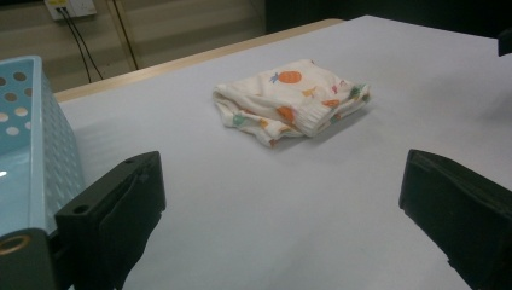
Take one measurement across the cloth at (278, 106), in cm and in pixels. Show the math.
Real size ≈ 14.9 cm
Opposite edges: (223, 123), (355, 83)
Size in the image = √((355 − 223)² + (123 − 83)²) = 138 px
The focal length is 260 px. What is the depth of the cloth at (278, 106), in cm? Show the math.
Depth = focal length × real size / size in the image = 260 × 14.9 / 138 = 28.1 cm
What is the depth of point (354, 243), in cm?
17.2
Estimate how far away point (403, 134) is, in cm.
25.9
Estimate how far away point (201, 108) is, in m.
0.318
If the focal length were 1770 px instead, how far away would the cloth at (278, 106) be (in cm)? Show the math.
Depth = focal length × real size / size in the image = 1770 × 14.9 / 138 = 191.1 cm
